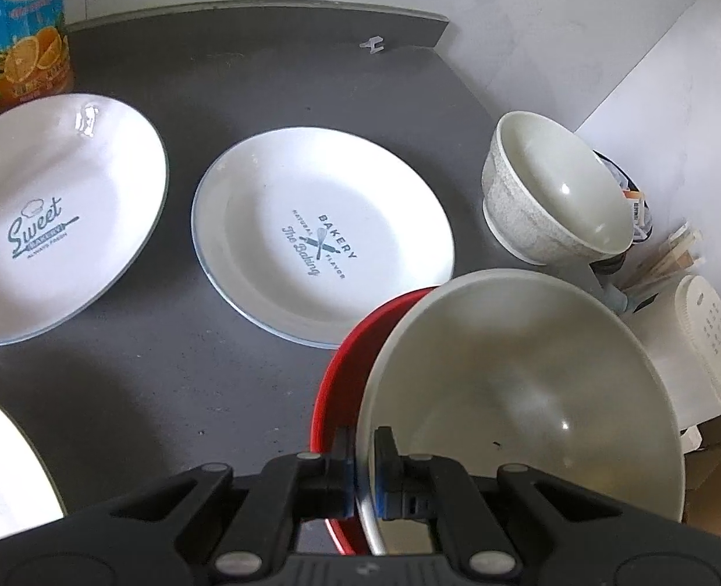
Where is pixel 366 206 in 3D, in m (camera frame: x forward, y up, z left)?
(0.319, 0.064, -0.005)

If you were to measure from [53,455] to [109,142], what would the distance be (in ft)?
0.706

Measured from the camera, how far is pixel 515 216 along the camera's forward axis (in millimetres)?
307

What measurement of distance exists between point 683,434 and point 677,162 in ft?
1.789

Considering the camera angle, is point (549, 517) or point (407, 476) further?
point (407, 476)

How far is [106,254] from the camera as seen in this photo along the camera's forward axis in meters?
0.240

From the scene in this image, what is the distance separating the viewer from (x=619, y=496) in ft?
0.525

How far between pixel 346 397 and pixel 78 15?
406 millimetres

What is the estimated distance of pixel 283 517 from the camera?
0.070 metres

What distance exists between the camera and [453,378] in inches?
7.61

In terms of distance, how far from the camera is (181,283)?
256 mm

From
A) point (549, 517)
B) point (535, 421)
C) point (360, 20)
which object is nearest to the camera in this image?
point (549, 517)

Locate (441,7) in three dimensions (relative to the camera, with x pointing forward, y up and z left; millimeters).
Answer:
(454, 363, -100)

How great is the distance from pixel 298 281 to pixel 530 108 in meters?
0.697

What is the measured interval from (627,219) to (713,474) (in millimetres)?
778

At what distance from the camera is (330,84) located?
1.291 feet

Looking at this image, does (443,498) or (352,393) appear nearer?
(443,498)

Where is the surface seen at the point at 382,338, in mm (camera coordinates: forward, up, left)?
(194, -21, -10)

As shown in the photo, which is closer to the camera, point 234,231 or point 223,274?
point 223,274

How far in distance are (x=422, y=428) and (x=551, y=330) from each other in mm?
74

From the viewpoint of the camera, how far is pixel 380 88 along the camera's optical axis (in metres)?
0.415

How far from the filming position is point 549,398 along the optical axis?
0.654 ft

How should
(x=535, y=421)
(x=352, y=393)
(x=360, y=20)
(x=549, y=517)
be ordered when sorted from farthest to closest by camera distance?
(x=360, y=20) → (x=535, y=421) → (x=352, y=393) → (x=549, y=517)
